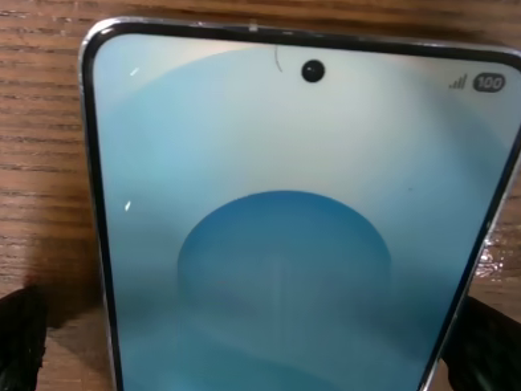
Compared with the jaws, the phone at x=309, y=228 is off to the right.
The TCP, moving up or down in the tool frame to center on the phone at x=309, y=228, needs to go 28 millimetres up.
